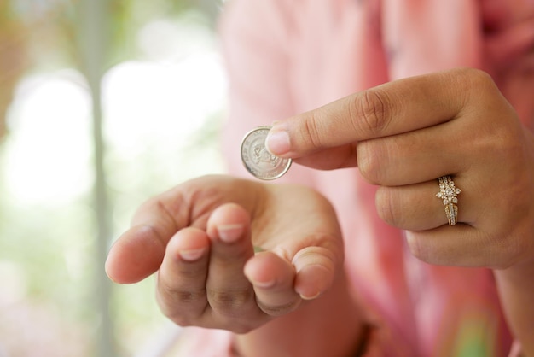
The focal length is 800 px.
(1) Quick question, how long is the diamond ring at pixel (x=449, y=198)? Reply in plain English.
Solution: Maybe 18 millimeters.
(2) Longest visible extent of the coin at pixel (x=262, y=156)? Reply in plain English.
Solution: close to 23 millimeters
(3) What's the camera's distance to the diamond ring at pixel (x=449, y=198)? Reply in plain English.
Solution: It's about 304 millimeters away.
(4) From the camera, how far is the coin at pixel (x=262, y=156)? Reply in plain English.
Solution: It's 341 millimeters away.
